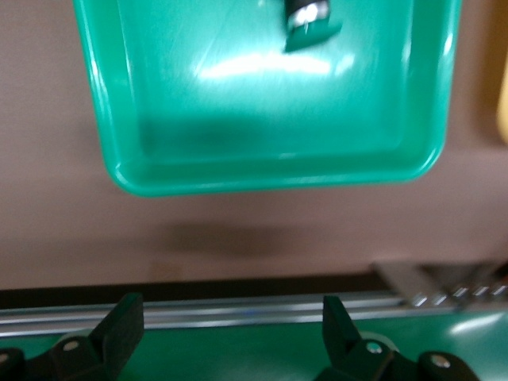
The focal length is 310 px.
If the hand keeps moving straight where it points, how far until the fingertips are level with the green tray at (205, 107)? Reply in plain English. To be level with the green tray at (205, 107), the gripper must still advance 8.7 centimeters.
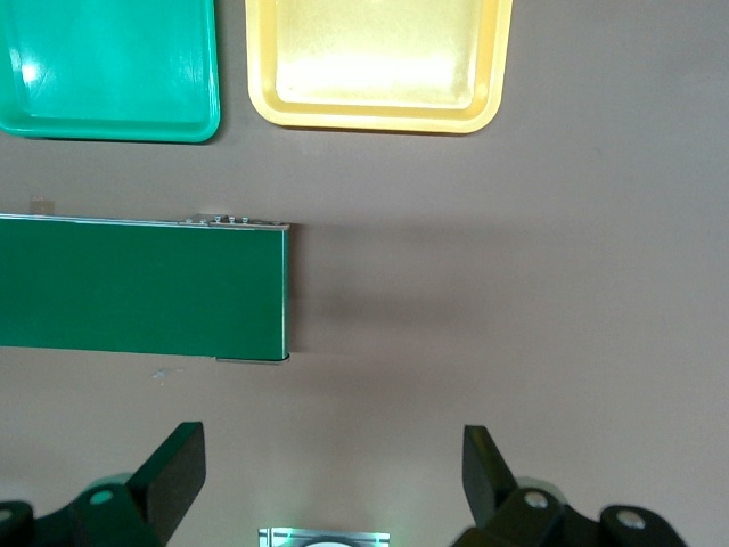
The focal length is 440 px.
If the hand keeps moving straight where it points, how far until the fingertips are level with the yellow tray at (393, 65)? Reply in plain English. To be level with the yellow tray at (393, 65), the gripper must still advance 34.2 centimeters.
